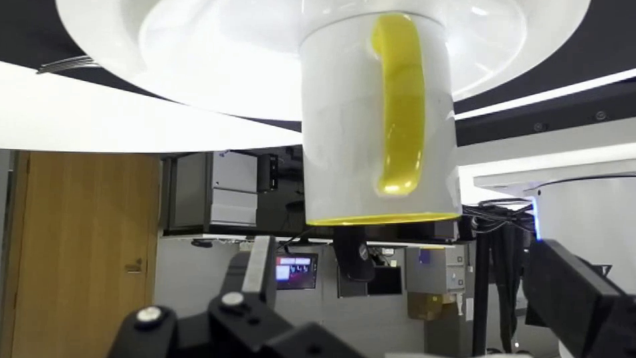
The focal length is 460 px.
- How far back from the lens is the larger plate located at 95,16 in inches? Roughly is fine. Use a full sentence.
- The camera sees the larger plate located at 95,16 at a depth of 8 inches.
- How far back from the lens is the spot at pixel 605,133 in inches? Roughly is fine. Use a full sentence.
- The camera sees the spot at pixel 605,133 at a depth of 18 inches.
- How far back from the lens is the spot at pixel 50,233 in inches? Roughly is fine. Use a full sentence.
- The camera sees the spot at pixel 50,233 at a depth of 129 inches.
- How far back from the lens is the spot at pixel 303,310 in inches? Roughly is fine. Use a full sentence.
- The camera sees the spot at pixel 303,310 at a depth of 177 inches.
